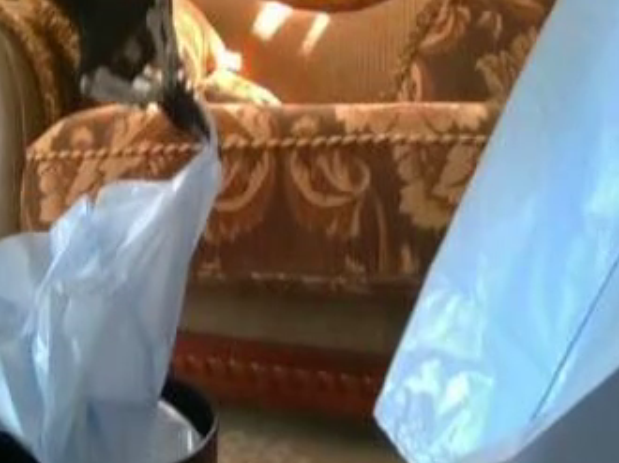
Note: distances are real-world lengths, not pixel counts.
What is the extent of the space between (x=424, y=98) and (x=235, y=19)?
2.164 ft

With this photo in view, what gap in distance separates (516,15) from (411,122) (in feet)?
2.253

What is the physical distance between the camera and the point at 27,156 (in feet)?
3.407

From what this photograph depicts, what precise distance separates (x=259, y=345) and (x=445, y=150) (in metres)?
0.397

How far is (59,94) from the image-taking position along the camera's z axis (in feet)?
3.754

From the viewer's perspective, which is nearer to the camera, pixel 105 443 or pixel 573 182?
pixel 573 182

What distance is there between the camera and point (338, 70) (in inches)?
70.61

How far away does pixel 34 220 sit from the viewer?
1018 mm

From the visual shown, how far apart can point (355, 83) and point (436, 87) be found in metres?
0.312

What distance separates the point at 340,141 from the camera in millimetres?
964

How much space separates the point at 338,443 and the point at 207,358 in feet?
0.917

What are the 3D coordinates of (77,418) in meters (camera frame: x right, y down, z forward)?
(-0.180, 0.109, 0.450)

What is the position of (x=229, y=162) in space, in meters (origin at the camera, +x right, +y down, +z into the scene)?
(-0.130, -0.082, 0.975)

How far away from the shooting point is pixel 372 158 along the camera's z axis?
95.3 centimetres

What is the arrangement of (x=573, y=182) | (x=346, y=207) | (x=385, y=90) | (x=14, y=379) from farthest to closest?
1. (x=385, y=90)
2. (x=346, y=207)
3. (x=14, y=379)
4. (x=573, y=182)

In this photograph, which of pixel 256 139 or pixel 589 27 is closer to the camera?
pixel 589 27

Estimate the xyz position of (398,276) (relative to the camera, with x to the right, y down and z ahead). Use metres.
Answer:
(0.131, 0.053, 0.943)

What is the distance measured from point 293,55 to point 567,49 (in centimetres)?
155.9

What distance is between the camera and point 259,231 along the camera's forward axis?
38.06 inches

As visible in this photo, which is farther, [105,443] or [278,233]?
[278,233]

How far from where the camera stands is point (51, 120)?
1.137 m

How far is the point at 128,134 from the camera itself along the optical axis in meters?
1.015

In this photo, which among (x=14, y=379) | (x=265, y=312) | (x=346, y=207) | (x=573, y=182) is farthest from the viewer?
(x=265, y=312)
